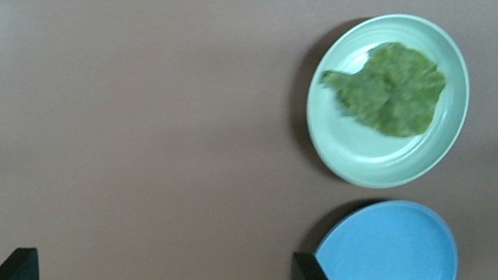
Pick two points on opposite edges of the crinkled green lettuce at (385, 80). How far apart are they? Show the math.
Real size ≈ 9.8 cm
Edge pixels: (364, 123), (403, 45)
Size in pixels = sqrt((403 - 364)^2 + (123 - 45)^2) = 87 px
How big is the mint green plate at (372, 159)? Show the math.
Real size ≈ 20.0 cm
Edge pixels: (326, 163), (451, 37)
Size in pixels = sqrt((451 - 326)^2 + (163 - 37)^2) = 177 px
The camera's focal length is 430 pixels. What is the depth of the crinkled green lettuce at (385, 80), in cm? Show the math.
Distance from the camera = focal length * real size / size in pixels = 430 * 9.8 / 87 = 48.4 cm
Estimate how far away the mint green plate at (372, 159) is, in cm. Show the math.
Distance from the camera = focal length * real size / size in pixels = 430 * 20.0 / 177 = 48.6 cm
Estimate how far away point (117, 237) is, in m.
0.489
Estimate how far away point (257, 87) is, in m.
0.482
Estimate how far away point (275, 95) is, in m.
0.487
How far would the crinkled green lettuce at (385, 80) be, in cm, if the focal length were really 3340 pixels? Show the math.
Distance from the camera = focal length * real size / size in pixels = 3340 * 9.8 / 87 = 376.2 cm
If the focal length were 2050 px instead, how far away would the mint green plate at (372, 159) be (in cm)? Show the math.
Distance from the camera = focal length * real size / size in pixels = 2050 * 20.0 / 177 = 231.6 cm
